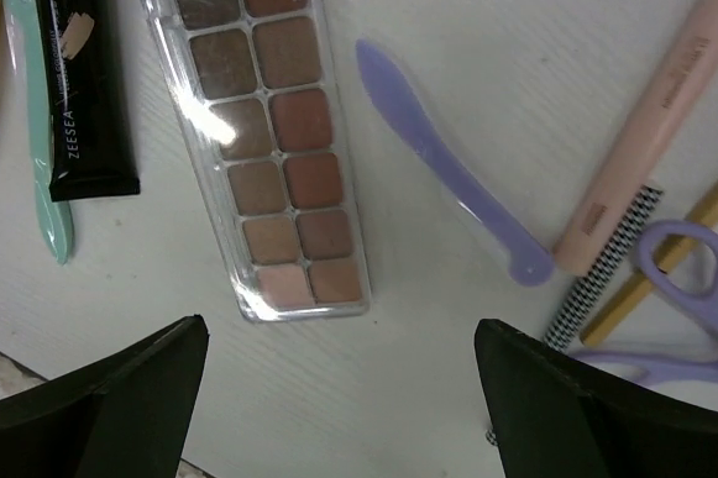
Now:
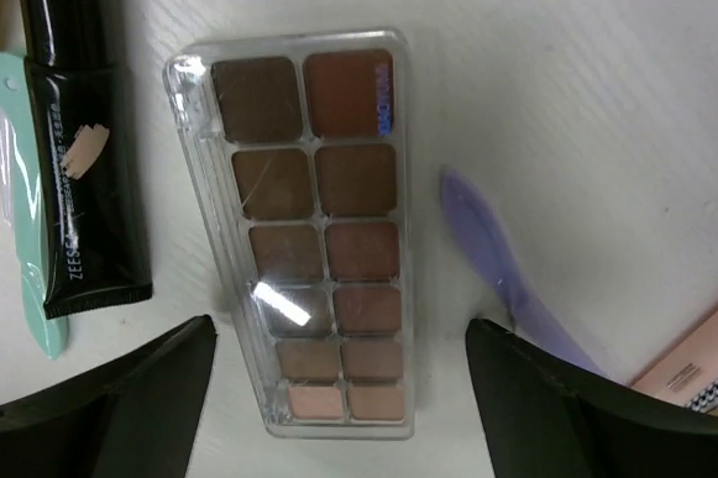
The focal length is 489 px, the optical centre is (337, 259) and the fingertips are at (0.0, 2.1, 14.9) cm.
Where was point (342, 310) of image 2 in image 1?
[293, 183]
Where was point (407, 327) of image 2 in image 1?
[349, 196]
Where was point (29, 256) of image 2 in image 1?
[39, 153]
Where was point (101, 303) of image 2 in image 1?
[99, 192]
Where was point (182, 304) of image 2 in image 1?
[165, 200]
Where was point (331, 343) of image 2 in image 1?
[288, 218]
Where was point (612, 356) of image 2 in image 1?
[536, 216]
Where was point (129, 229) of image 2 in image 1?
[116, 116]
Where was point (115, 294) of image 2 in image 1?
[110, 183]
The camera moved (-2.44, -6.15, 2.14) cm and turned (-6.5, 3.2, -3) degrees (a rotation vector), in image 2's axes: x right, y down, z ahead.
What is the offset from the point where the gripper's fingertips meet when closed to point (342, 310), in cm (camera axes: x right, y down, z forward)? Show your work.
Same point in image 1: (293, 183)
Lens distortion: small
With the camera's turn undone = (293, 183) rotated by (6.5, -3.2, 3) degrees = (269, 121)
Shift in y = 121 - 310 = -189 px
Pixels from centre = 121 - 259 = -138 px
Depth = (focal length * move down - pixels from centre * move ahead) / shift = (489 * (-6.15) - (-138) * 2.14) / (-189) = (-3007.35 - (-295.32)) / (-189) = -2712.03 / (-189) = 14.3 cm
Right of the camera = (x - centre x) * depth / focal length = (342 - 337) * 14.3 / 489 = 0.1 cm
Down from the camera = (y - centre y) * depth / focal length = (310 - 259) * 14.3 / 489 = 1.5 cm
Offset = (right, down, depth) - fingertips = (0.1, 1.5, 14.3) - (0.0, 2.1, 14.9) = (0.1, -0.6, -0.6) cm
Between the fingers? yes
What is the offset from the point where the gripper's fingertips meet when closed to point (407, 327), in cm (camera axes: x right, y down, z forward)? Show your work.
Same point in image 1: (349, 196)
Lens distortion: small
With the camera's turn undone = (349, 196) rotated by (6.5, -3.2, 3) degrees = (326, 139)
Shift in y = 139 - 327 = -188 px
Pixels from centre = 139 - 259 = -120 px
Depth = (focal length * move down - pixels from centre * move ahead) / shift = (489 * (-6.15) - (-120) * 2.14) / (-188) = (-3007.35 - (-256.8)) / (-188) = -2750.55 / (-188) = 14.6 cm
Right of the camera = (x - centre x) * depth / focal length = (407 - 337) * 14.6 / 489 = 2.1 cm
Down from the camera = (y - centre y) * depth / focal length = (327 - 259) * 14.6 / 489 = 2.0 cm
Offset = (right, down, depth) - fingertips = (2.1, 2.0, 14.6) - (0.0, 2.1, 14.9) = (2.1, -0.1, -0.3) cm
Between the fingers? maybe
